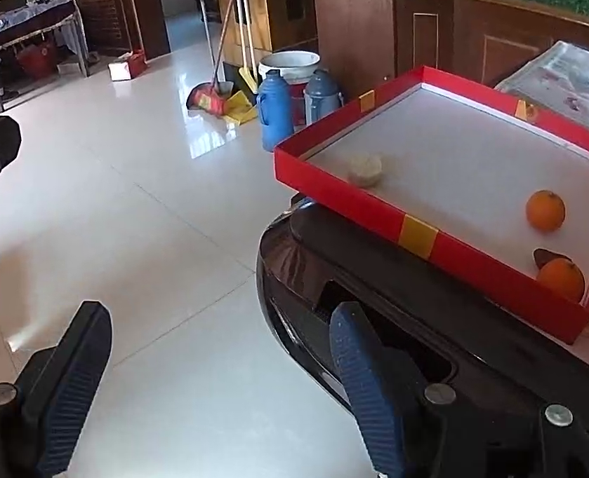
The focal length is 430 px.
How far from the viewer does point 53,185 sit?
5.901 feet

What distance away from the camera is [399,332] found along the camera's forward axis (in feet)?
0.84

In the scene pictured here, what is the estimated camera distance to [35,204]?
168.0 cm

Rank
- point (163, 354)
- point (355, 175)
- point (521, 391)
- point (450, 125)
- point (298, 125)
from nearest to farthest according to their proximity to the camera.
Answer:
point (521, 391)
point (355, 175)
point (450, 125)
point (163, 354)
point (298, 125)

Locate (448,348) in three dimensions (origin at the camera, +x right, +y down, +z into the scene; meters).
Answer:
(0.091, 0.065, 0.237)

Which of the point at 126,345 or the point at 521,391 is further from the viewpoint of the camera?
the point at 126,345

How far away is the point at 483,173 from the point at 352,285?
0.541 feet

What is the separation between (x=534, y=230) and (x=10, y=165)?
2.44 m

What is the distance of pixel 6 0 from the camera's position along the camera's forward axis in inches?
119.72

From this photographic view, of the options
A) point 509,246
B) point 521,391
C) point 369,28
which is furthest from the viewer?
point 369,28

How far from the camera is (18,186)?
180.2cm

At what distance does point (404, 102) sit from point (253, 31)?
1.92 metres

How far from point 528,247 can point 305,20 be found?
2199 mm

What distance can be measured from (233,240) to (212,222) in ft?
0.45

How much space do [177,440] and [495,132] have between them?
904 mm

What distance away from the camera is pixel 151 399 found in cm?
99.5

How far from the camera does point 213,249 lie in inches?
56.47

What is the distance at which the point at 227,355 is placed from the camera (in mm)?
1101

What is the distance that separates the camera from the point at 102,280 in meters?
1.32

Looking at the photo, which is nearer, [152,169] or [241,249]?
[241,249]

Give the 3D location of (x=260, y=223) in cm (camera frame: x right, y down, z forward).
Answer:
(-12.2, -5.6, 153.5)

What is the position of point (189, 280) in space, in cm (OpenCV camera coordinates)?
(-32.5, 13.3, 131.9)

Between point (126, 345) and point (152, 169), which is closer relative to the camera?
point (126, 345)
